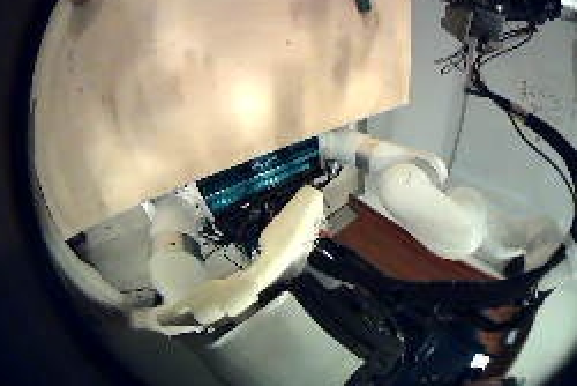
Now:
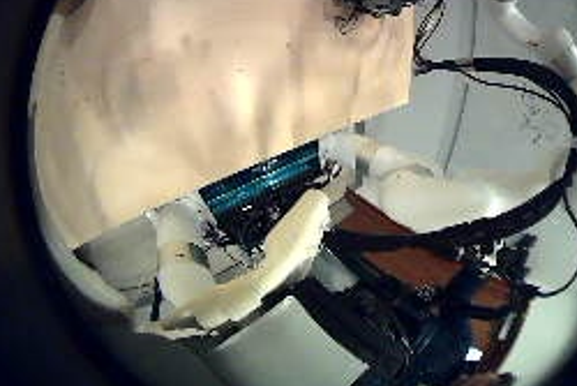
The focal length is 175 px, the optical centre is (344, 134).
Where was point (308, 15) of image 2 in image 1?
[308, 13]
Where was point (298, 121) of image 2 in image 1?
[298, 118]
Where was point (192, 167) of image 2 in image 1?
[191, 160]
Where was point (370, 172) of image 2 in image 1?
[370, 168]
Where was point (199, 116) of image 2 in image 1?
[199, 109]
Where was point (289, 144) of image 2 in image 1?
[288, 140]
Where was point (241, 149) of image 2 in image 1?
[240, 143]
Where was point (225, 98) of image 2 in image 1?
[225, 92]
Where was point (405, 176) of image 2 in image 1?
[404, 172]
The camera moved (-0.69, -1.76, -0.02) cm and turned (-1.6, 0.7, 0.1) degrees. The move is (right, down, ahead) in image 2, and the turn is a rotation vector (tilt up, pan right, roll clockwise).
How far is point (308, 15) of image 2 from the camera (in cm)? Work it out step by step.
In image 1: (308, 13)
Lens distortion: too large to triangulate
Depth: about 29.8 cm
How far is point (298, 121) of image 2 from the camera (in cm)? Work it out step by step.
In image 1: (298, 118)
Lens distortion: small
Corrected for the turn = (298, 118) rotated by (1.6, -0.7, -0.1) degrees = (296, 113)
Parallax in y = 113 - 121 = -8 px, too small to triangulate
Depth: about 37.2 cm
